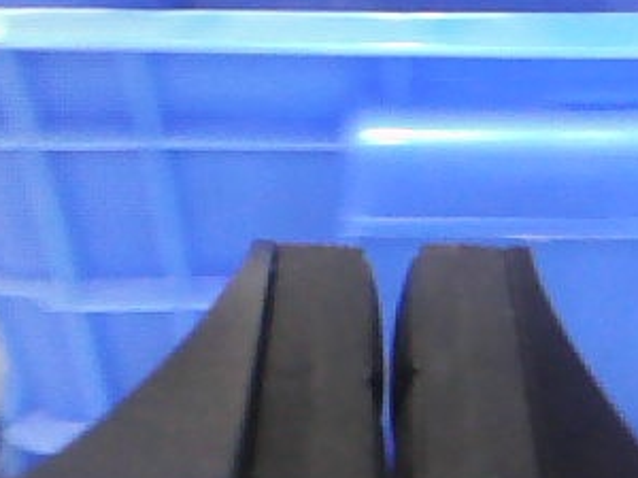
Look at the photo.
How distant is the point at (x=169, y=151) from the point at (x=590, y=272) in centimeters? Reply in plain English. Answer: It's about 10.2 cm.
40 cm — is the point at (x=543, y=128) closer than that to the camera? Answer: yep
does the camera sit more than 6 cm from the point at (x=596, y=449) Answer: yep
So how far away from us is the point at (x=590, y=272) in this picture in centimeters? Reply in plain English. Answer: Depth: 25.0 cm.
How far is the point at (x=169, y=151) from where the picture was taken in centimeters? Reply in plain English. Answer: Approximately 23.5 cm.
